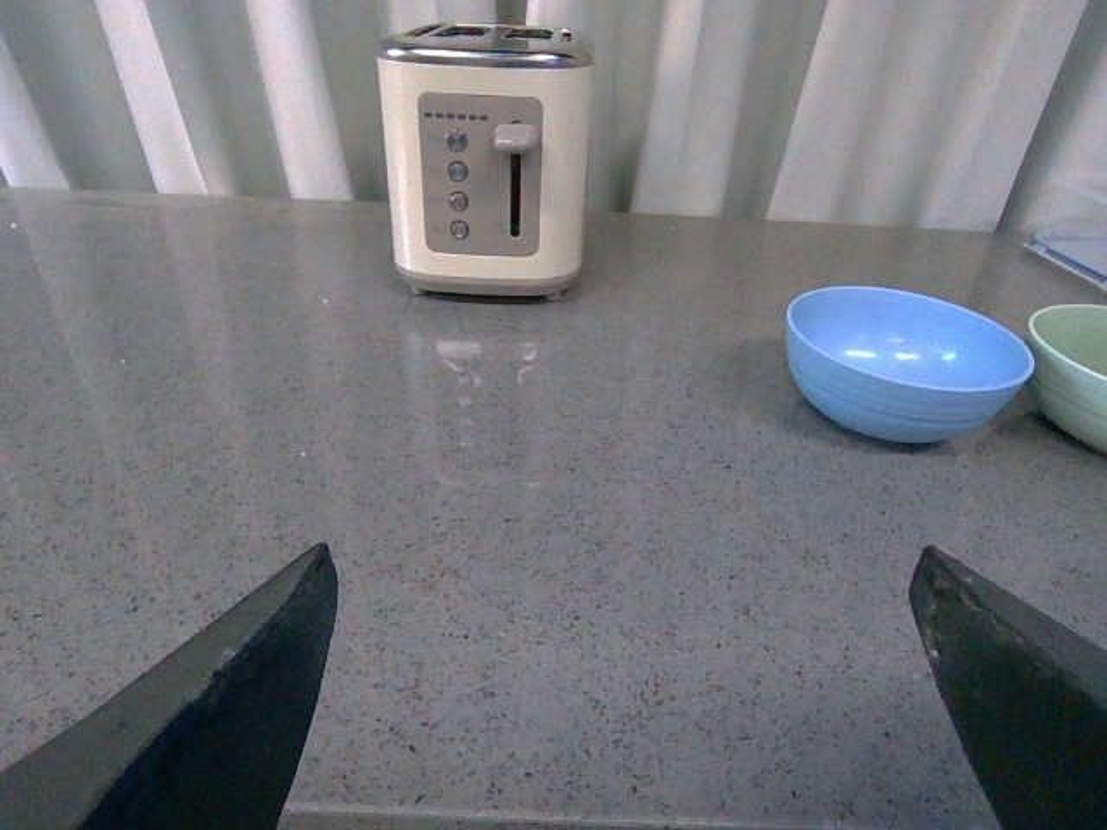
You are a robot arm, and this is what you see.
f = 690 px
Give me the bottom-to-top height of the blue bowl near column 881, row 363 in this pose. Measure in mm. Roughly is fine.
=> Approximately 57 millimetres.
